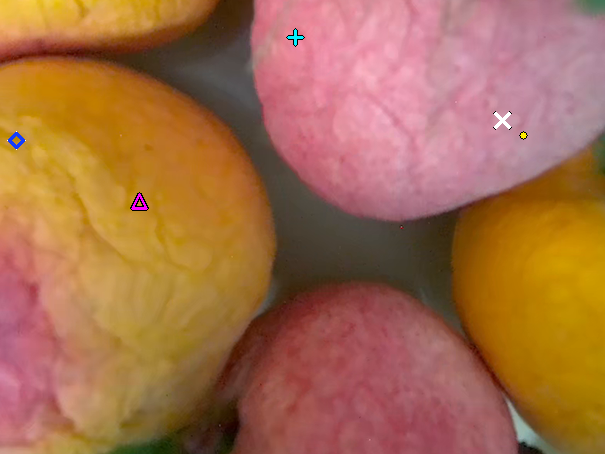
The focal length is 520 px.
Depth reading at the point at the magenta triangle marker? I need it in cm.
7.1 centimetres
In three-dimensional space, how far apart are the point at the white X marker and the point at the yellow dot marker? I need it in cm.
0.4 centimetres
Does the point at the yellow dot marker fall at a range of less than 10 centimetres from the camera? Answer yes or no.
yes
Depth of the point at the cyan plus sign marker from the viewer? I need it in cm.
6.2 centimetres
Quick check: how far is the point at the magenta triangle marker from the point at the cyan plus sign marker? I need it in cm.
2.9 centimetres
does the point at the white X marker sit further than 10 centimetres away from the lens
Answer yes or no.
no
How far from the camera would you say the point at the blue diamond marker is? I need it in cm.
6.9 centimetres
